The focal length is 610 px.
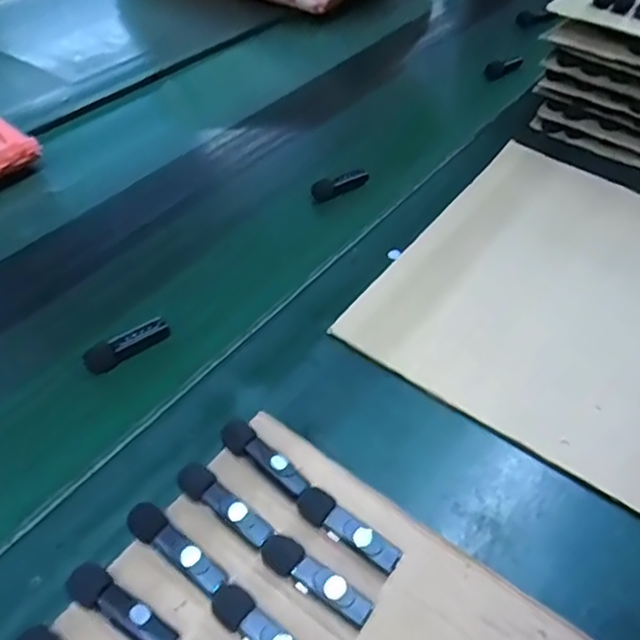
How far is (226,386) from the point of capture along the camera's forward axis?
17.31 inches

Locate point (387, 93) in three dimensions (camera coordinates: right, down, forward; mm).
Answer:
(110, -368, 987)

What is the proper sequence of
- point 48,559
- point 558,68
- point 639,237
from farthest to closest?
point 558,68 > point 639,237 > point 48,559

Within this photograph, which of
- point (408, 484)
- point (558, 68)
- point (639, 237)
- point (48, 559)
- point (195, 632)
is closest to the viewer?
point (195, 632)

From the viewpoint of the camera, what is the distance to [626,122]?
2.126 ft

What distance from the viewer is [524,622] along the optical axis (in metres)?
0.323

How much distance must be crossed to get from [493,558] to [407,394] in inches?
4.87

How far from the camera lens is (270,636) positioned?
30.0 cm

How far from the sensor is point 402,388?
44.7 centimetres

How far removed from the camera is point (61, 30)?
2.834 ft

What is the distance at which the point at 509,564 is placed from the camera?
1.222 ft

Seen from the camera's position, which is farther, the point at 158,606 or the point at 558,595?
the point at 558,595

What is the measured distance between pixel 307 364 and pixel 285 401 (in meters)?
0.035

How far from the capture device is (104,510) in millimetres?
378

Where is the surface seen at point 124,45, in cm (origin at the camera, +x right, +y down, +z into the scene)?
(-27.5, -38.6, 85.3)

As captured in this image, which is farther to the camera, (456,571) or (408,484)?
(408,484)

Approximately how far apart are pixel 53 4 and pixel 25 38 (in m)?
0.089

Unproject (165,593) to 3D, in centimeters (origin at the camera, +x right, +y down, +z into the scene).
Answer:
(-8.3, 14.7, 32.5)

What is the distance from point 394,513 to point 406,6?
0.978 meters

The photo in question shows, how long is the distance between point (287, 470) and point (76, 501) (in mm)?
135

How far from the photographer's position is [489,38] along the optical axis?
107.4 cm

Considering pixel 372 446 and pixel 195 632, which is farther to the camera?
pixel 372 446

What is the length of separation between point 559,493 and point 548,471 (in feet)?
0.052
